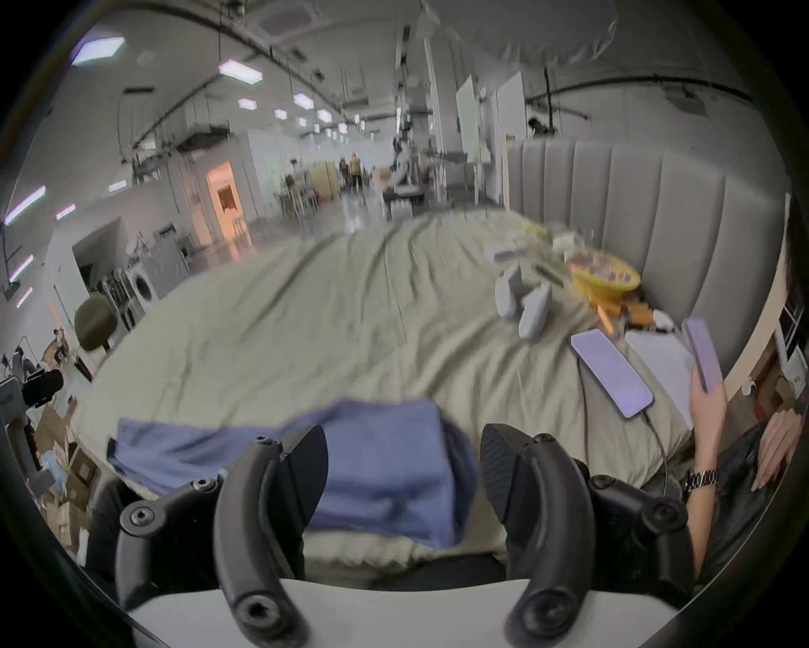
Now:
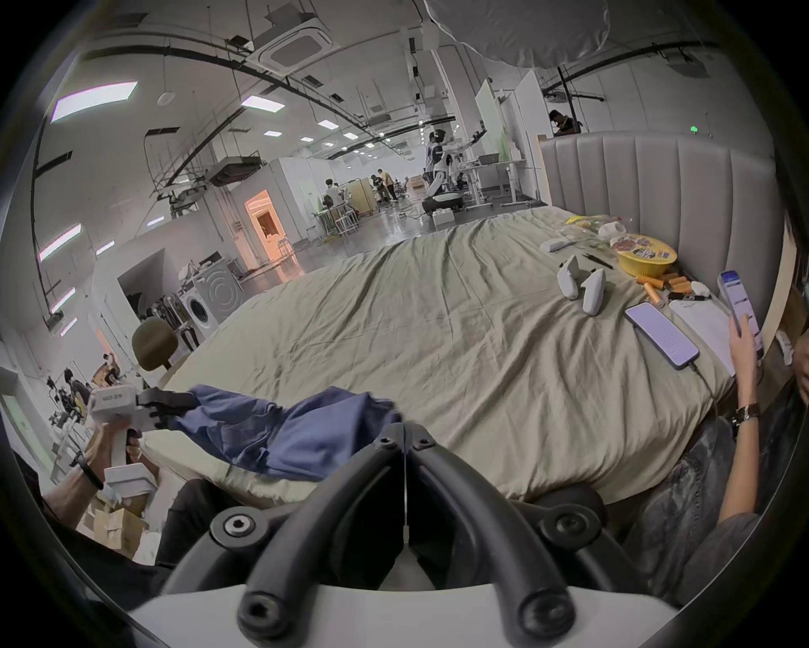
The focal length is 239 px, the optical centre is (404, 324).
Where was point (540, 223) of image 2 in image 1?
[492, 226]
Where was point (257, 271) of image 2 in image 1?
[209, 248]
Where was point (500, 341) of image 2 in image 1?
[409, 363]
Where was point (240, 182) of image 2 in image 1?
[205, 151]
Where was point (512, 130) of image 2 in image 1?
[487, 131]
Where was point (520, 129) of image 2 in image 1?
[495, 131]
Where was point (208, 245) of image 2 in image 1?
[164, 217]
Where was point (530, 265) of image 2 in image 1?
[467, 273]
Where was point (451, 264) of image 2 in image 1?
[382, 263]
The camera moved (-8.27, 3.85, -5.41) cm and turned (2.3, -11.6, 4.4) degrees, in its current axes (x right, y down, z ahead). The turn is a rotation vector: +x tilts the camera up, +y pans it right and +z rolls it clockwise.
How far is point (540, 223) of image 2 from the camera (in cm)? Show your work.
In image 1: (492, 226)
Lens distortion: too large to triangulate
Depth ~ 80.5 cm
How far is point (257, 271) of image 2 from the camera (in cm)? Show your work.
In image 1: (209, 248)
Lens distortion: too large to triangulate
Depth ~ 621.8 cm
